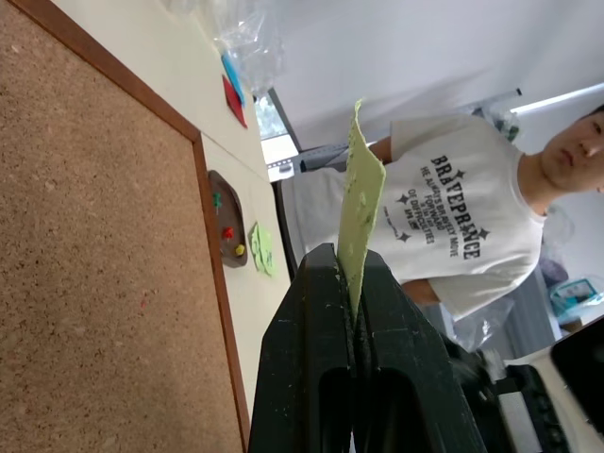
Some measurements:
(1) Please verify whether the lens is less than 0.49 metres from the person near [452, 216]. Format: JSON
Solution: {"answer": false}
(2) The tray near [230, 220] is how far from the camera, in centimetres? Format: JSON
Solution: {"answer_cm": 39.0}
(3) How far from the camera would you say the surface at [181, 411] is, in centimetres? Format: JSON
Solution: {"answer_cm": 21.6}
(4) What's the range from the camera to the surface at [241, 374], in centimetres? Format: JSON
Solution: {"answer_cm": 30.8}
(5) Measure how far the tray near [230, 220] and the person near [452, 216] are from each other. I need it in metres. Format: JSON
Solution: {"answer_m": 0.690}
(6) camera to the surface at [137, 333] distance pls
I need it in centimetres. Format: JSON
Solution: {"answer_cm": 19.3}
